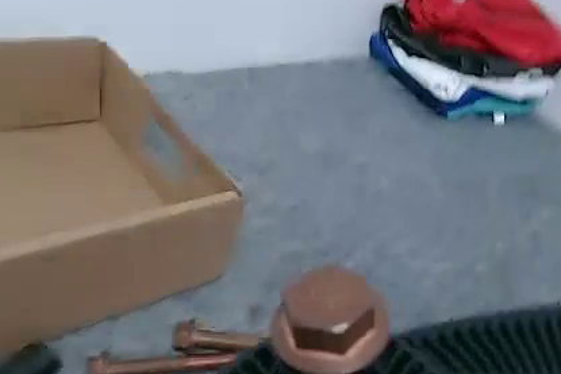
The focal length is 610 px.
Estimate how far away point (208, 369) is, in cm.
32.6
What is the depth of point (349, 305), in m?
0.112
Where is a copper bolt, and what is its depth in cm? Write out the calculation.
Location: (193, 340)
Edges: (173, 336), (260, 336)
Size in pixels = 260 − 173 = 87 px
Physical size ≈ 4.8 cm
Distance from the camera = focal length × physical size ÷ size in pixels = 610 × 4.8 ÷ 87 = 33.7 cm
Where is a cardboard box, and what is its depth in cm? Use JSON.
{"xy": [79, 207], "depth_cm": 38.8}
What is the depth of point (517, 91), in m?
0.683
